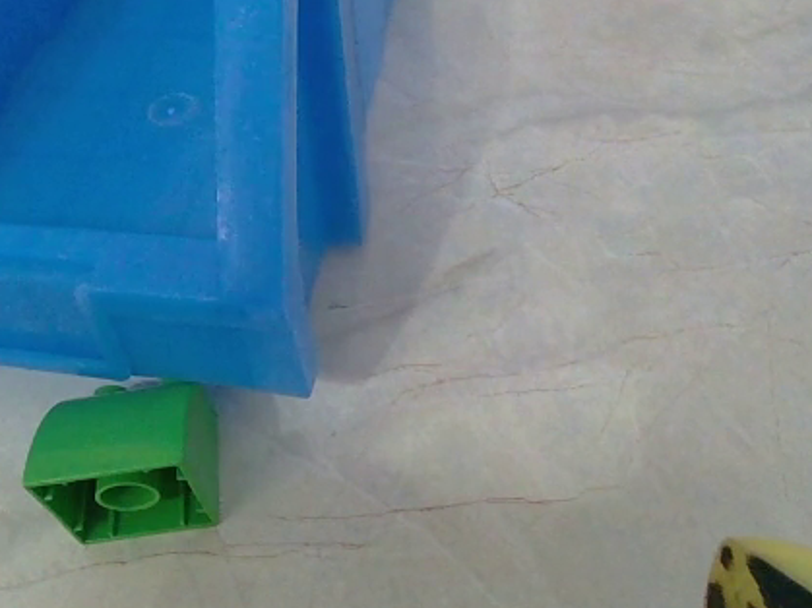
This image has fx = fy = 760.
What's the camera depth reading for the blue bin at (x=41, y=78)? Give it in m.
0.273

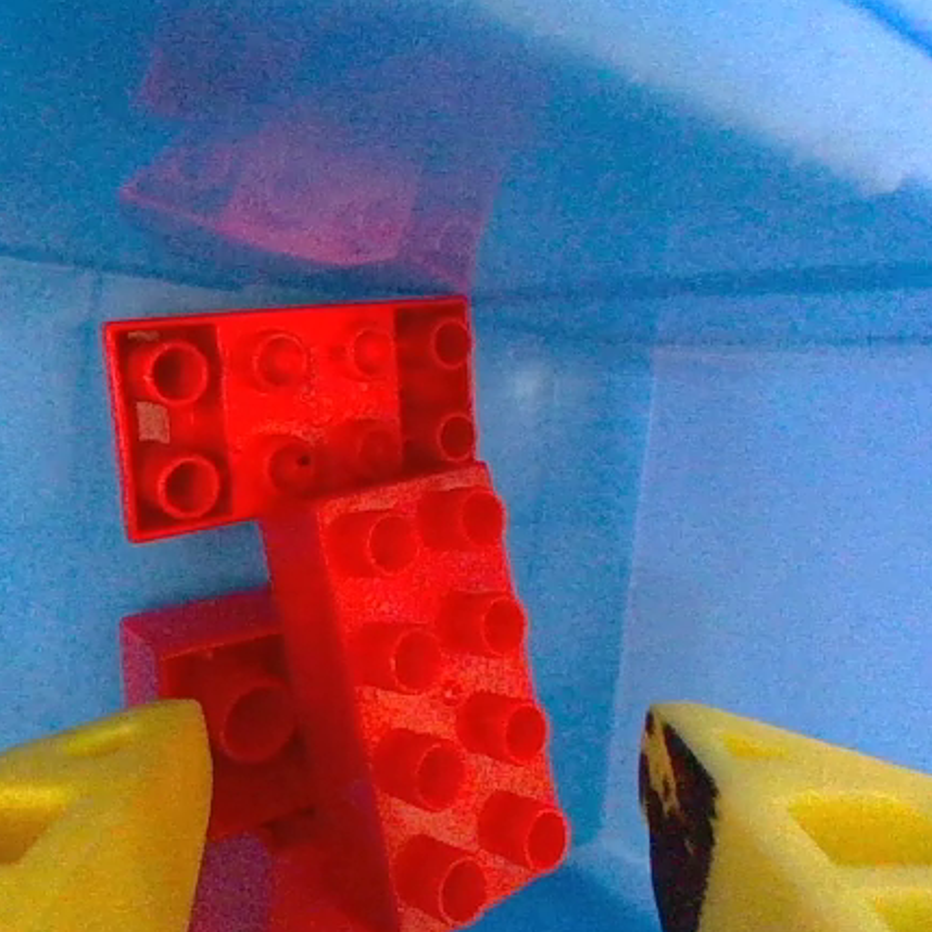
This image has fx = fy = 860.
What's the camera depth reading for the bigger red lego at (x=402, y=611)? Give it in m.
0.120

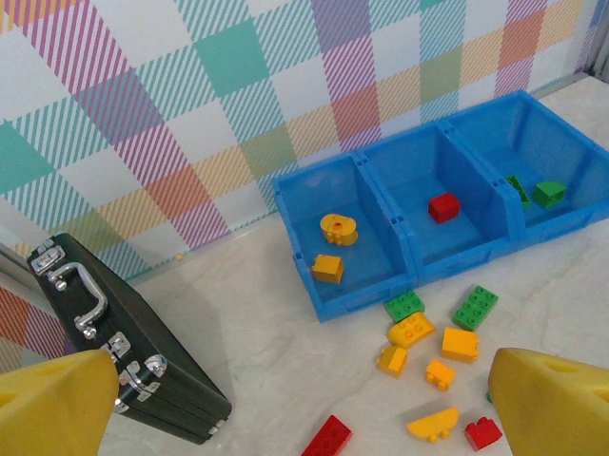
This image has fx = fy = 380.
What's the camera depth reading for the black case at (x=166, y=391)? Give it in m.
0.382

